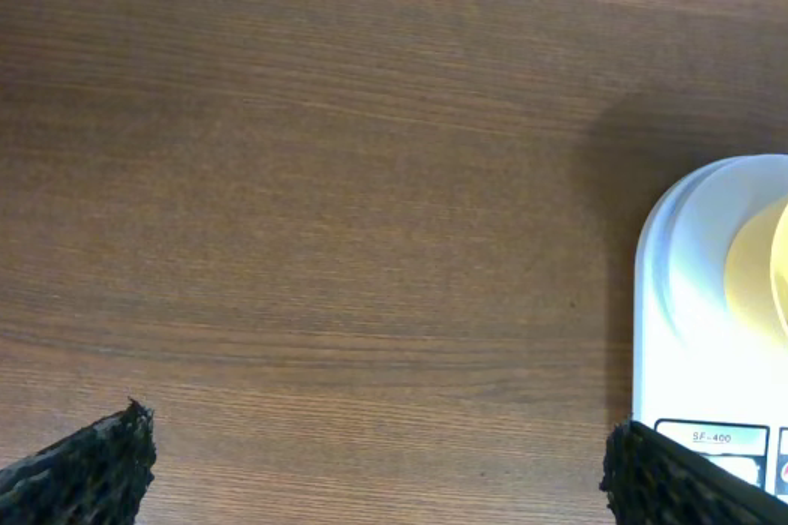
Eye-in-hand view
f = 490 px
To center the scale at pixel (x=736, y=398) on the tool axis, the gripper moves 20 cm right and 11 cm down.
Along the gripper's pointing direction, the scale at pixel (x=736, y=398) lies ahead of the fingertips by 15 cm.
